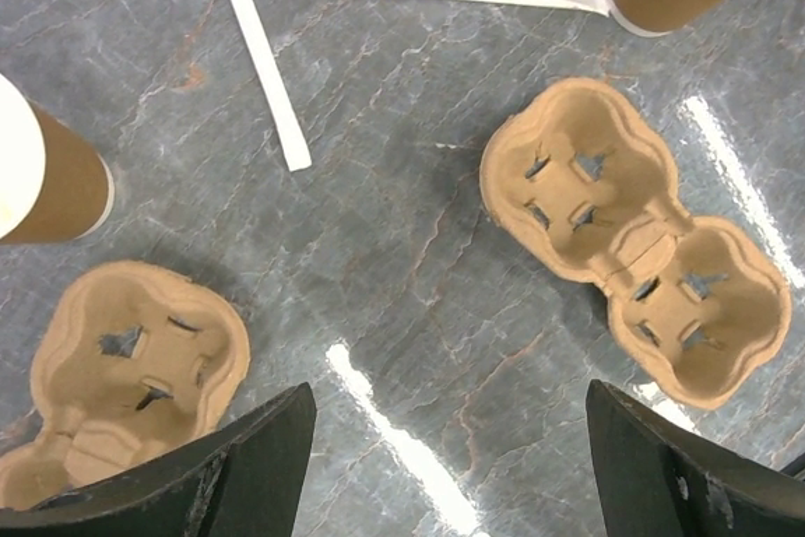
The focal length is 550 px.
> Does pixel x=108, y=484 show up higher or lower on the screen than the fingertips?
Lower.
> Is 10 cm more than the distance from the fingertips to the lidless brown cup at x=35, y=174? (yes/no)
No.
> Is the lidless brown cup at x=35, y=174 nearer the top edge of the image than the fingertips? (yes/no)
Yes.
